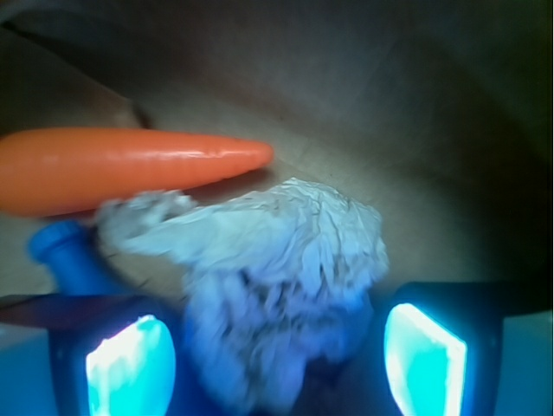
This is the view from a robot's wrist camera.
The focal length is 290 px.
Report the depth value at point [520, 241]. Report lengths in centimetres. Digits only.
8.8

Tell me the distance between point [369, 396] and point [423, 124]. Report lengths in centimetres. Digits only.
9.1

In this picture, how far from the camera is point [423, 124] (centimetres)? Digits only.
8.7

